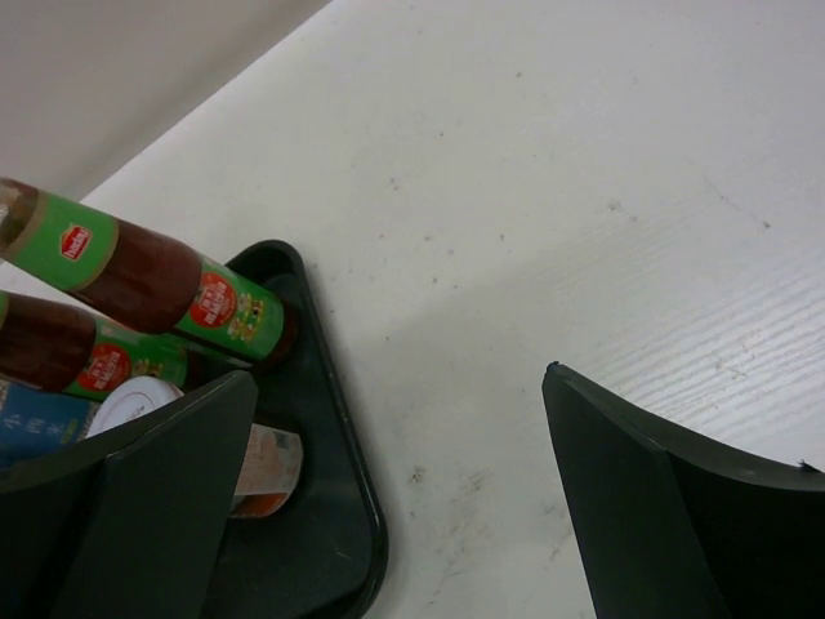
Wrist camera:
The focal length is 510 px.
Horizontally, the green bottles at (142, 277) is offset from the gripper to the left.
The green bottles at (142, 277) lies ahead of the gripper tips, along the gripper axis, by 3.4 inches.
